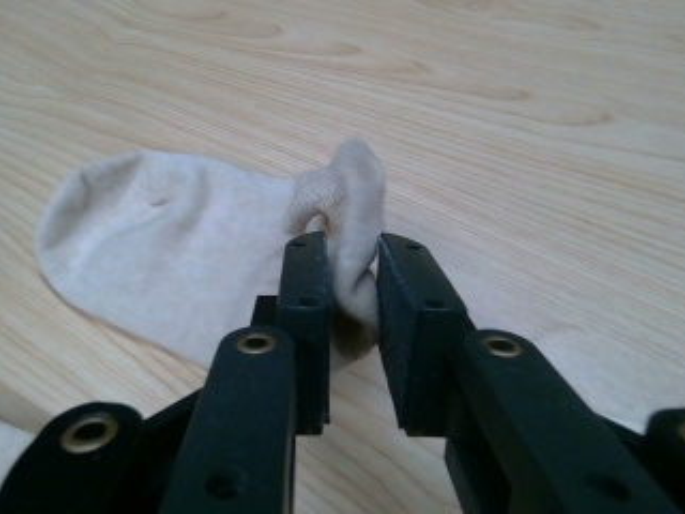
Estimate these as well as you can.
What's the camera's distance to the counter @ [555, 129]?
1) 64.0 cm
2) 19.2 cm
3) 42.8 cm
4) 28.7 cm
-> 2
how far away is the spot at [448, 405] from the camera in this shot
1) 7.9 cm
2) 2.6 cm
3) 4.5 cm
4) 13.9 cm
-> 1
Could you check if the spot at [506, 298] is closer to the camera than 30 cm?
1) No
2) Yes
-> 2
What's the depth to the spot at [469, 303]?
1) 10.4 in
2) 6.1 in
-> 2
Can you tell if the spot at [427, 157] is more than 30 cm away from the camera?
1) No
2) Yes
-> 1
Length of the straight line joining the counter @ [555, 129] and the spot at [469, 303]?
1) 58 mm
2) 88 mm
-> 2
